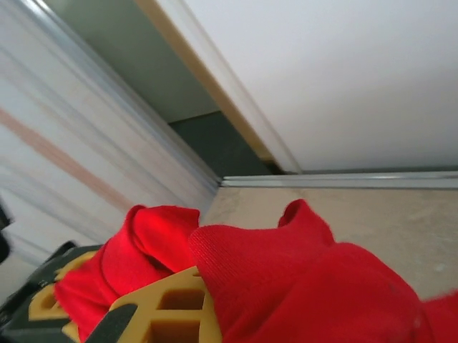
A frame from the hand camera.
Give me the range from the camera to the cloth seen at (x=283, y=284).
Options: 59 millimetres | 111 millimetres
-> 59 millimetres
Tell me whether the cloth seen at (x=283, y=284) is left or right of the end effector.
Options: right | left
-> right
